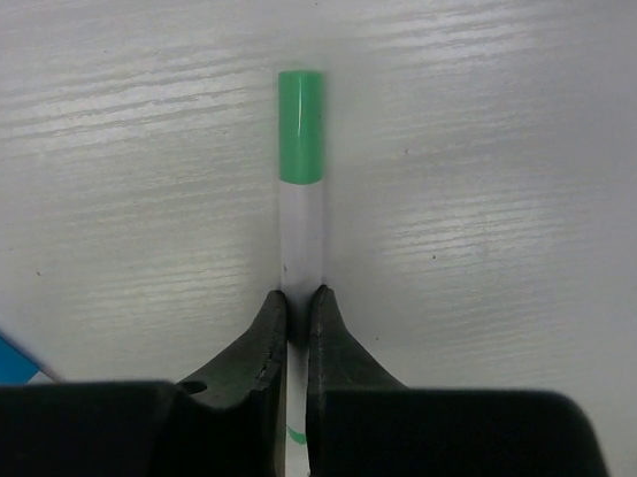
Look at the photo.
Which one's nearer, point <104, 371> or point <452, 43>?
point <452, 43>

Along the viewing direction, how far away is point <66, 300>? Report lengths in inches. Leave out the unit.
5.8

I'd like to know the distance between point <468, 0> and point <104, 371>. Report lengths in inches. Leave out the unit.
6.4

Depth of point <529, 246> from the viewer? Report lengths in inches. Leave out the unit.
5.6

Estimate, in the real 3D scene, the distance from point <529, 246> to point <66, 300>. Report lengths in inches. Leave out the unit.
5.9

